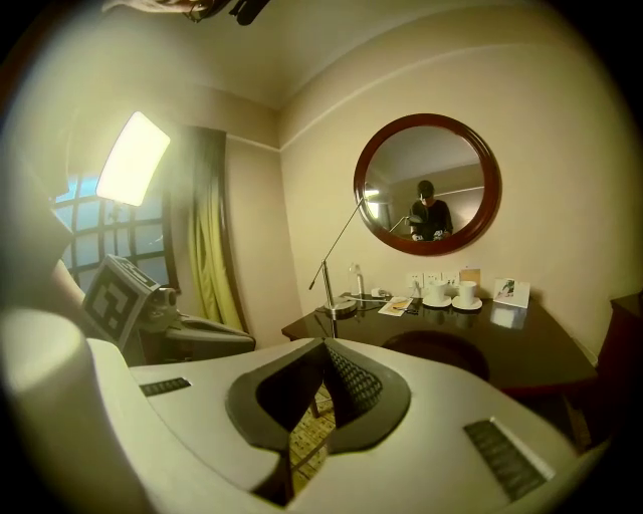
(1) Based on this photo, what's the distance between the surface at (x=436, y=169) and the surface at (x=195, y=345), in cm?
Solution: 104.0 cm
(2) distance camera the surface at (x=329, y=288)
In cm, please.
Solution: 81.7 cm
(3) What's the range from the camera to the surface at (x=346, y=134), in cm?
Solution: 91.0 cm
